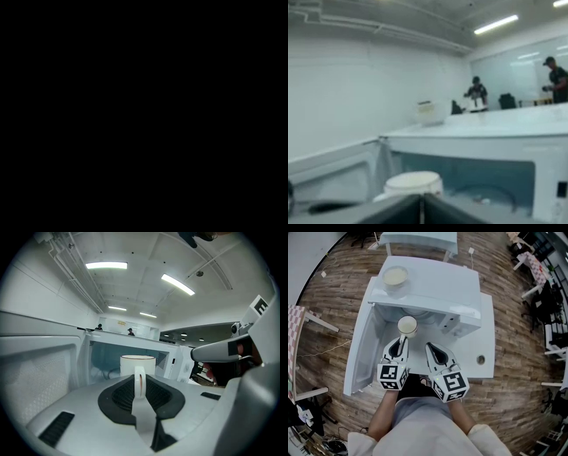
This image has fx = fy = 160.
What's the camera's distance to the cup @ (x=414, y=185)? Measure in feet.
0.6 feet.
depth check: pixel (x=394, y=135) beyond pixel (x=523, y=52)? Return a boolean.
False
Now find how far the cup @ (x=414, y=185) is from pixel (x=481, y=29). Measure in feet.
15.8 feet.
